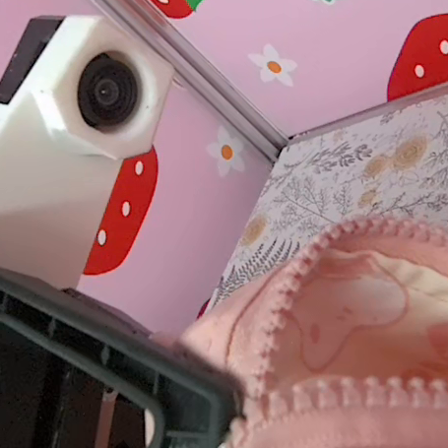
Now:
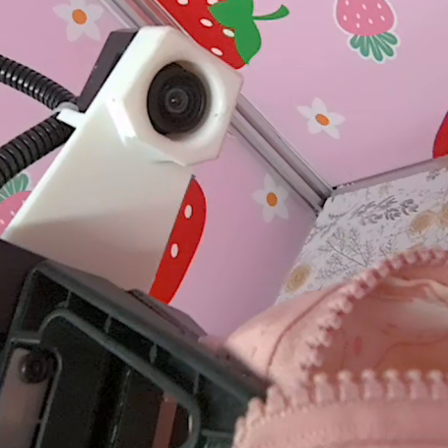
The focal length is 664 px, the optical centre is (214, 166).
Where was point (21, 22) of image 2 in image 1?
out of view
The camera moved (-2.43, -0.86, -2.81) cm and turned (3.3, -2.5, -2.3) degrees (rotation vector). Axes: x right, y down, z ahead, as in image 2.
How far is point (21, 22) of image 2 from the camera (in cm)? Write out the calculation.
In image 1: out of view, so can't triangulate
Estimated depth ≈ 77.1 cm
